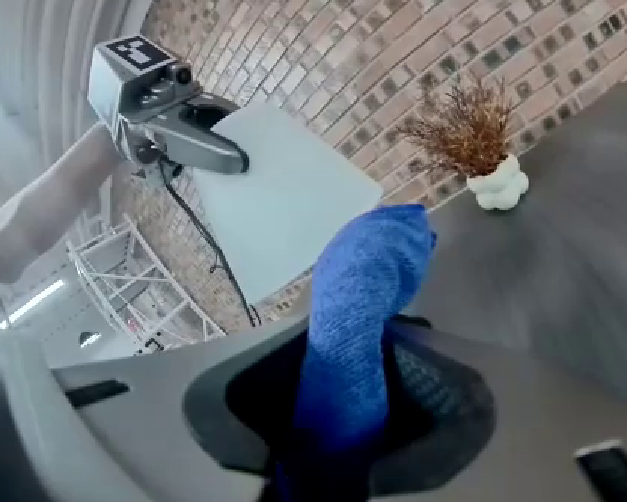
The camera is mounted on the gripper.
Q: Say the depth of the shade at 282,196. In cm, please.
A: 19.4
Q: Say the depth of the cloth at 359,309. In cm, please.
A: 9.1
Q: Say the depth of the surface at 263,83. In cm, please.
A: 69.2
